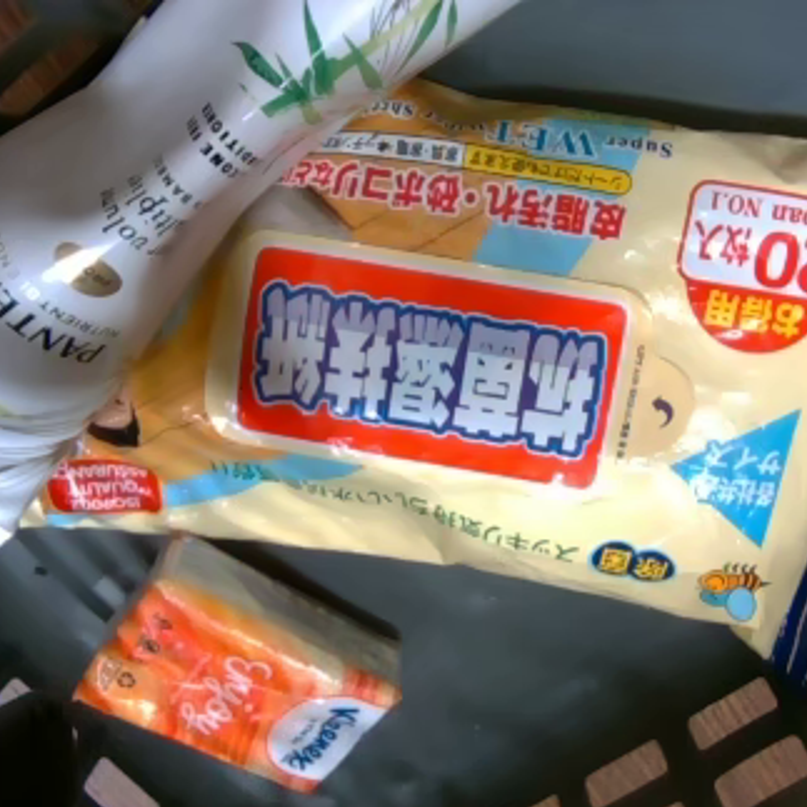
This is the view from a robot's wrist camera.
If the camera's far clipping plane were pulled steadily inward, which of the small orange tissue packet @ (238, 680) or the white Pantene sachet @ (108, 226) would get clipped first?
the small orange tissue packet
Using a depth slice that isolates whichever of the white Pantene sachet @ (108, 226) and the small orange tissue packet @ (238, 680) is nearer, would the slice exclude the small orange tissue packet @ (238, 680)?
yes
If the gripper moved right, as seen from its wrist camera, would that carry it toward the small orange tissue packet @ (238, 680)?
no
